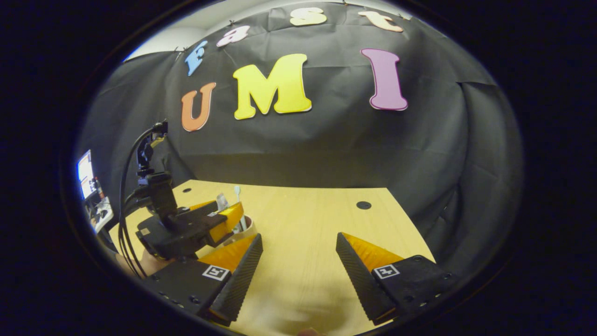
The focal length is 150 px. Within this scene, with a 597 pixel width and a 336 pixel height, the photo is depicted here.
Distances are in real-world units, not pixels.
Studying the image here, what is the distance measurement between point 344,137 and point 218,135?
1.876 feet

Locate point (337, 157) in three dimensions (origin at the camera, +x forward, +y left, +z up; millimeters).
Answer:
(546, -139, 63)

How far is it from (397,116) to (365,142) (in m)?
0.167

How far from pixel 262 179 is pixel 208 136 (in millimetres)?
387

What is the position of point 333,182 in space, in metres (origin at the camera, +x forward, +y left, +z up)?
(0.604, -0.138, -0.047)

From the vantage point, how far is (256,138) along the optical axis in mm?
594

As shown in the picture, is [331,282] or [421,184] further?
[421,184]

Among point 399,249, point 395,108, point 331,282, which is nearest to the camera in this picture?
point 331,282

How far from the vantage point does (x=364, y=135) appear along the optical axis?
47.9 cm

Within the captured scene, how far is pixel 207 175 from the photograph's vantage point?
0.745 m

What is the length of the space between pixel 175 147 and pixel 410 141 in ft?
4.110

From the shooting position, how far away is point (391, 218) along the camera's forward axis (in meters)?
0.373

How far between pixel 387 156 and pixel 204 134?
0.854 metres

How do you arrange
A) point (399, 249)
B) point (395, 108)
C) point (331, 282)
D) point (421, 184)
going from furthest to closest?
point (421, 184)
point (395, 108)
point (399, 249)
point (331, 282)

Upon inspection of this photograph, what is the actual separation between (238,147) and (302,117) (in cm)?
32.6

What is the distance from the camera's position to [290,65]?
1.446ft

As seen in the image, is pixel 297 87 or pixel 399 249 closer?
pixel 399 249

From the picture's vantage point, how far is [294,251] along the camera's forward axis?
300 mm

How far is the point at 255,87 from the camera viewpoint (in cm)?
51.2

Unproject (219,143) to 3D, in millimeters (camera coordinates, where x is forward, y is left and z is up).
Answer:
(646, 389, 160)

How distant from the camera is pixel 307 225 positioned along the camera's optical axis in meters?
0.398

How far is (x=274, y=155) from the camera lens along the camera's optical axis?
604 mm

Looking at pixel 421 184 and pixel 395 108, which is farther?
pixel 421 184
